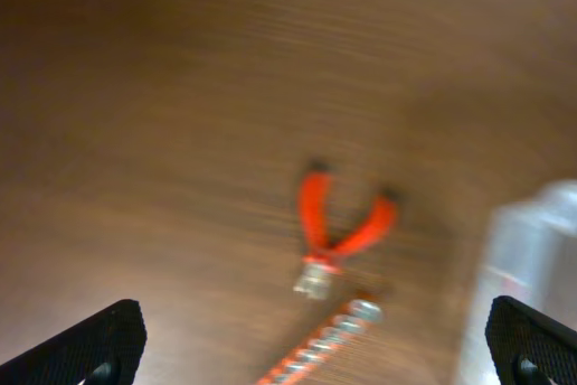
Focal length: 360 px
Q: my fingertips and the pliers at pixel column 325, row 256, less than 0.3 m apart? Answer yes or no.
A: Yes.
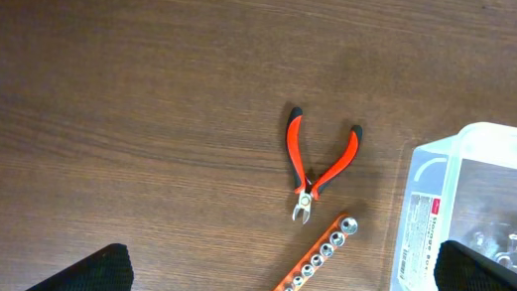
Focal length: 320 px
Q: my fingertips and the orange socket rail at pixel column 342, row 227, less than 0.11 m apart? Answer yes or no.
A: No.
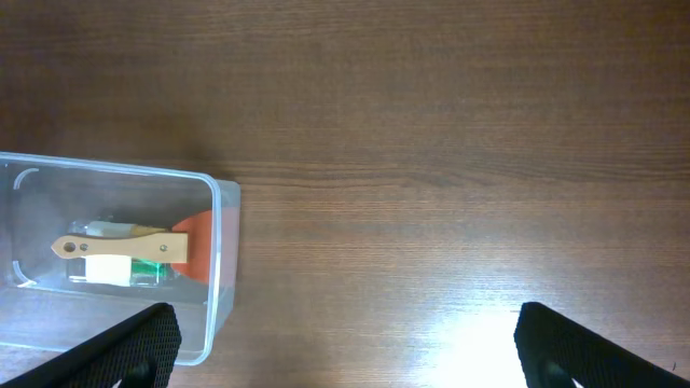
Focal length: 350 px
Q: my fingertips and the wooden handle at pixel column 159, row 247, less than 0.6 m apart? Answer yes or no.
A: Yes.
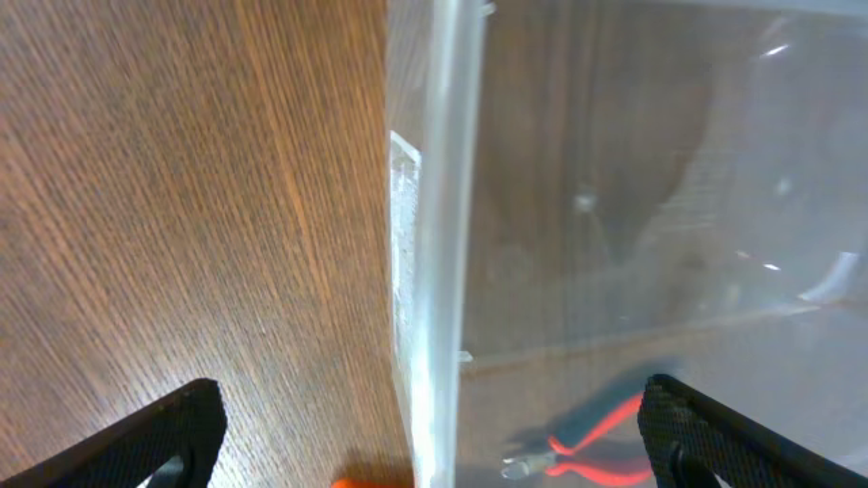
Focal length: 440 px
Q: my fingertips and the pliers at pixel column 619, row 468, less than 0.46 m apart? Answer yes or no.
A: Yes.
